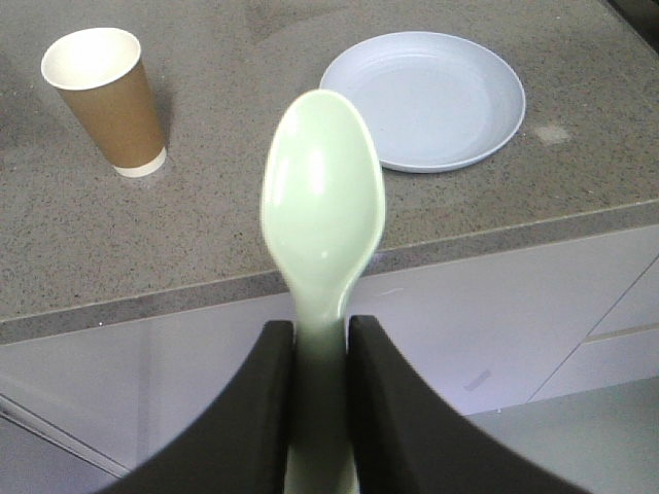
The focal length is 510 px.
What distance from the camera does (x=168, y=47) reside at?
26.77 inches

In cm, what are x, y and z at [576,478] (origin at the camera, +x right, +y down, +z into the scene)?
(55.0, 53.8, 108.0)

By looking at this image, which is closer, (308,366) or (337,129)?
(308,366)

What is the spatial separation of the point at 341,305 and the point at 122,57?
457mm

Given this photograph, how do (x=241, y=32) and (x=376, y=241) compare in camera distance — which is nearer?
(x=376, y=241)

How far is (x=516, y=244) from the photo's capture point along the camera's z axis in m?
0.510

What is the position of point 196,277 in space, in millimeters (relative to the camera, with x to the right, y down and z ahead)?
(-112, 49, 470)

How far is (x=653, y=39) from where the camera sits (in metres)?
0.634

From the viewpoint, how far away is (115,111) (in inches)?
18.32

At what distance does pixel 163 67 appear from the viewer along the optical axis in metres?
0.656

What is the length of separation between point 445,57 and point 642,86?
0.225 meters

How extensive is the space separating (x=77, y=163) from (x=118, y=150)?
0.088m

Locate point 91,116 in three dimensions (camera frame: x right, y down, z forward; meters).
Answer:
(-0.206, -0.099, 0.467)

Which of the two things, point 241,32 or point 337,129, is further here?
point 241,32

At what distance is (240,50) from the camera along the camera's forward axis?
2.194ft

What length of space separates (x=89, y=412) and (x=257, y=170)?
40.5 centimetres

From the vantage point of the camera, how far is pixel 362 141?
0.139 meters

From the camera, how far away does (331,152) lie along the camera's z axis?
0.137m

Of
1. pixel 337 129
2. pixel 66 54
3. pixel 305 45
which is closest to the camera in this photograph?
pixel 337 129

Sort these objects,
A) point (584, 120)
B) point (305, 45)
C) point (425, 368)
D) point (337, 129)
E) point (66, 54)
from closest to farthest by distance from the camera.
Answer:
point (337, 129) → point (66, 54) → point (584, 120) → point (305, 45) → point (425, 368)

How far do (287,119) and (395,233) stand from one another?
0.357m

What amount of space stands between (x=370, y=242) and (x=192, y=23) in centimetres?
67.4

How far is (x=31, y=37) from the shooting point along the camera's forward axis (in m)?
0.713
